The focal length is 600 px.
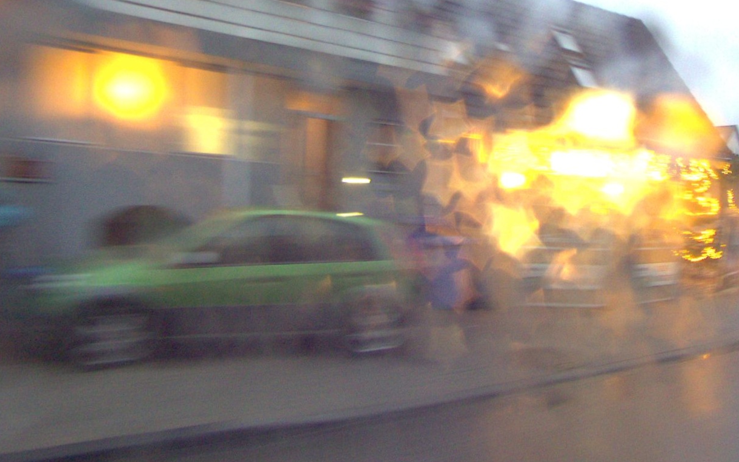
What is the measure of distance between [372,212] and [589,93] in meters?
7.65

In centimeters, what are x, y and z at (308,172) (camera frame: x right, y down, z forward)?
(-88, -83, 888)

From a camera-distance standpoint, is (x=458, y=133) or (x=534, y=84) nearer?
(x=458, y=133)

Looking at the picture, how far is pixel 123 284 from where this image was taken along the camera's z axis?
5510 mm

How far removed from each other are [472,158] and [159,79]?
15.2 ft

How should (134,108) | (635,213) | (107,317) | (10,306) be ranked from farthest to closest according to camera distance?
(635,213), (134,108), (10,306), (107,317)

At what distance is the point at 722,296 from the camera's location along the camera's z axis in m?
10.9

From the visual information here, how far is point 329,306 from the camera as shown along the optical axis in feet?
20.0

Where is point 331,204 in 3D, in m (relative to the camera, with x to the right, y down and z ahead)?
(-0.68, -0.47, 11.09)

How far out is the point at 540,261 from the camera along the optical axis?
29.3 feet

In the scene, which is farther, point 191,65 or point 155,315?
point 191,65

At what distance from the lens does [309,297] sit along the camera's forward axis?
602cm

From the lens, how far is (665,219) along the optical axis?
9.85 m

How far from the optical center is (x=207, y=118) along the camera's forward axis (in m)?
9.13

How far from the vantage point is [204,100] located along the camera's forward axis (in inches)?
356

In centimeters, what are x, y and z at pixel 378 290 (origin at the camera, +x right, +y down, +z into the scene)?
(11, 60, 622)

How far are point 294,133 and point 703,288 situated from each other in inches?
325

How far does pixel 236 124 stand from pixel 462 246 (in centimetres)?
367

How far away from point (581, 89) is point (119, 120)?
1070cm

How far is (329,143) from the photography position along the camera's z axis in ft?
36.2

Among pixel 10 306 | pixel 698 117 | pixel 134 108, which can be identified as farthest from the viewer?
pixel 698 117

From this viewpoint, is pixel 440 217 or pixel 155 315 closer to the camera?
pixel 155 315

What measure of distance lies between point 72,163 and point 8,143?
2.37 feet
